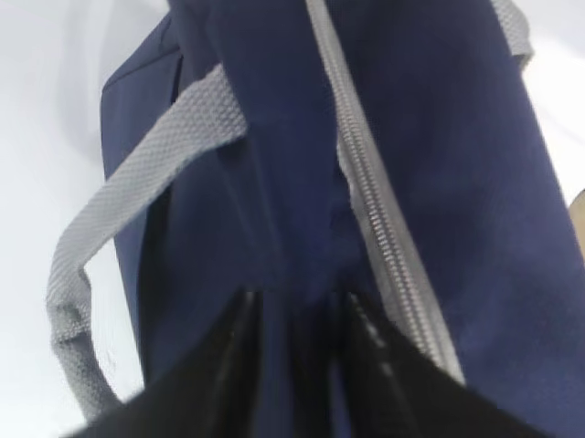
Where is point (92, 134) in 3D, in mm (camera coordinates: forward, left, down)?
(299, 132, -46)

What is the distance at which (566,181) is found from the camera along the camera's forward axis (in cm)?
37.2

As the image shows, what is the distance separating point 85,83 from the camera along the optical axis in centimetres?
29.7

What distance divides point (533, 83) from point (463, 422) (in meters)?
0.377

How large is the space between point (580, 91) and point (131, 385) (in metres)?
0.416

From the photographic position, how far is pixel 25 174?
0.949 ft

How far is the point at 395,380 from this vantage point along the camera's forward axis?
7.6 centimetres

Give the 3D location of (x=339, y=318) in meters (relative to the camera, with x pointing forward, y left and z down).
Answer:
(0.112, -0.012, 0.029)

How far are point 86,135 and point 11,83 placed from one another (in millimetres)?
54

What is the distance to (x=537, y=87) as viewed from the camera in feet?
1.223

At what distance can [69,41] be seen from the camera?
0.293m

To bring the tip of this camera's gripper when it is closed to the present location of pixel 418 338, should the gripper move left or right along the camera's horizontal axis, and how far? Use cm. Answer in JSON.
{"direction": "right", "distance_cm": 2.7}

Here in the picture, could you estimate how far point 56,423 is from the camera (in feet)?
0.937

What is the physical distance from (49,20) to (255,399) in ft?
0.937

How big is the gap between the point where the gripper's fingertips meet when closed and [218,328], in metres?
0.033

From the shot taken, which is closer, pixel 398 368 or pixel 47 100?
pixel 398 368

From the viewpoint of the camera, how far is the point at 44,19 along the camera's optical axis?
0.951ft

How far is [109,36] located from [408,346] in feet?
0.950

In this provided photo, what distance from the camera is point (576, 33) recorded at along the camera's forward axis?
0.384 m

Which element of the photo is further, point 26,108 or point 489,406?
point 26,108

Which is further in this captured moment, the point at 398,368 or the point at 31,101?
the point at 31,101

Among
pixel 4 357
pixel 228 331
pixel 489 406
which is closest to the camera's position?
pixel 489 406

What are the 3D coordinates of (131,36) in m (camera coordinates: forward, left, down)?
(0.300, 0.106, -0.111)

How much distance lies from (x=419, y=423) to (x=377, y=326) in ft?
0.105

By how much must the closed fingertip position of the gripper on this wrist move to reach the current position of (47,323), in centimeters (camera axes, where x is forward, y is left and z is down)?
(16.7, 15.8, 4.0)

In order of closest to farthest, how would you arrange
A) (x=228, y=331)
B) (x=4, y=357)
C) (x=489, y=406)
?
(x=489, y=406)
(x=228, y=331)
(x=4, y=357)

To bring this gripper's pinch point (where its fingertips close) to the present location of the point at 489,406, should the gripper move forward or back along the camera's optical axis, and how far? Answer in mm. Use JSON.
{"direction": "back", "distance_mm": 51}
